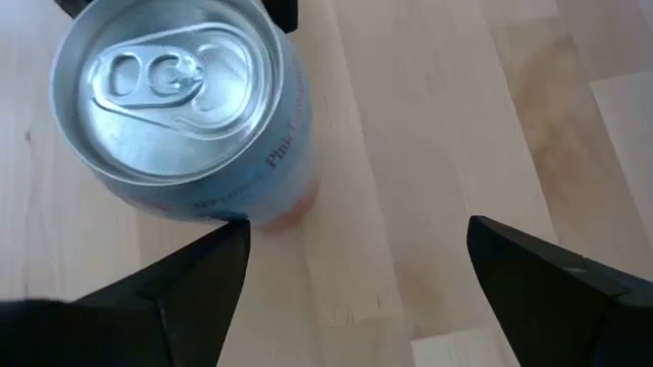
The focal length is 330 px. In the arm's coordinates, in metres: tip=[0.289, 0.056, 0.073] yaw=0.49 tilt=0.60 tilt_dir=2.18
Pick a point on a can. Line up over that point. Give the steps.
Can: pixel (180, 85)
Where the gripper would land: (357, 249)
Offset right in the image ≈ -0.050 m
Offset up in the image ≈ 0.042 m
Image right, in the arm's axes = (cos(yaw), sin(yaw)) = (cos(0.49), sin(0.49)) = (0.882, 0.471)
Image up, in the arm's axes = (-sin(yaw), cos(yaw)) = (-0.471, 0.882)
Move = offset right × image right + offset up × image up = -0.050 × (0.882, 0.471) + 0.042 × (-0.471, 0.882) = (-0.064, 0.013) m
New position = tip + move = (0.289, 0.056) + (-0.064, 0.013) = (0.225, 0.069) m
Length of the move = √((-0.064)² + 0.013²) = 0.065 m
Lined up to begin with (within 0.02 m)? 0.065 ≥ 0.02, so no
